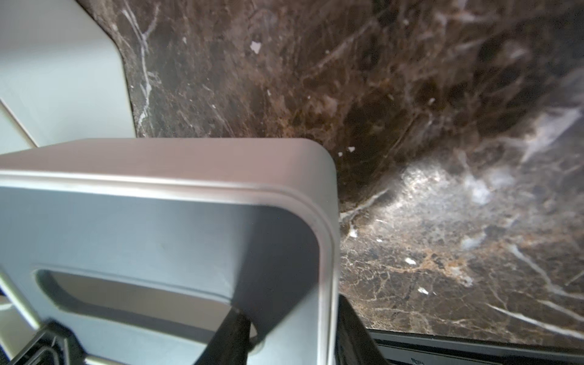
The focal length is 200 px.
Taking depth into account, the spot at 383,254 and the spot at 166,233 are 13.9 cm apart.
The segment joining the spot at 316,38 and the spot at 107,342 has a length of 18.7 cm.
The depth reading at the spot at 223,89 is 15.3 cm.
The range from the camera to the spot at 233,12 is 11.7 cm.
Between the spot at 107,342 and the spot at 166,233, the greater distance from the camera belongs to the spot at 107,342.
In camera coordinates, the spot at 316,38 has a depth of 10.0 cm.
